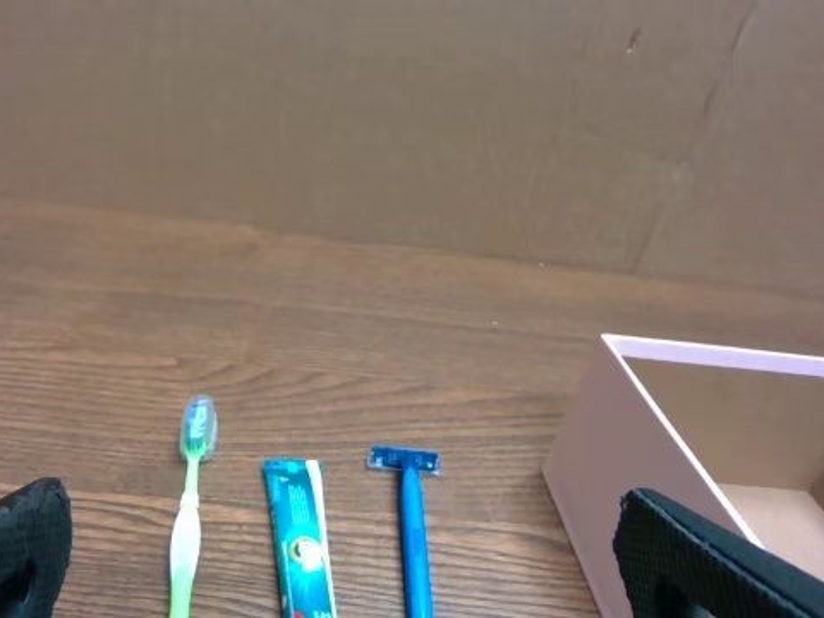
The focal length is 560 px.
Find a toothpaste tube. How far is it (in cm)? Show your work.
Position in the image: (296, 481)
Edges: (275, 541), (324, 536)
Size in the image = √((324 − 275)² + (541 − 536)²) = 49 px
Actual size ≈ 2.4 cm
Depth = focal length × actual size / size in the image = 560 × 2.4 / 49 = 27.4 cm
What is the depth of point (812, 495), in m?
0.36
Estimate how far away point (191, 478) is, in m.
0.30
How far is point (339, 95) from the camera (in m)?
0.54
